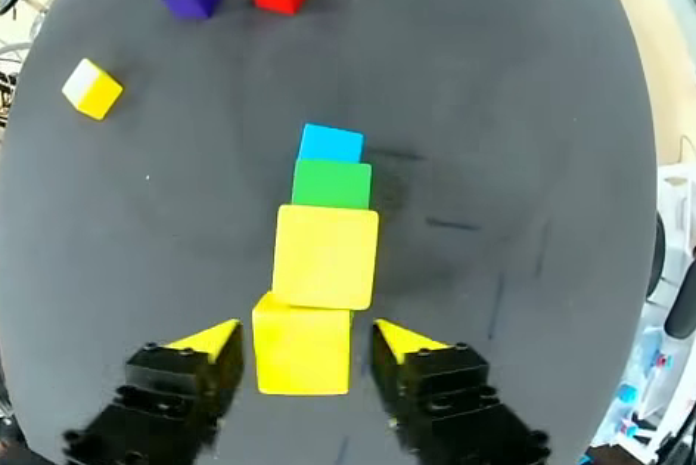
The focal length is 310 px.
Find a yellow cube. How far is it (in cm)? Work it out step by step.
Location: (326, 245)
Opposite edges: (274, 253), (374, 261)
Span in the image = √((374 − 274)² + (261 − 253)²) = 100 px
Physical span ≈ 2.9 cm
Distance = focal length × physical span / span in the image = 310 × 2.9 / 100 = 9.0 cm
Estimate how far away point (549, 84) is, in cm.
17.0
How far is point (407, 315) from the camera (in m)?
0.174
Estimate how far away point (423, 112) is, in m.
0.175
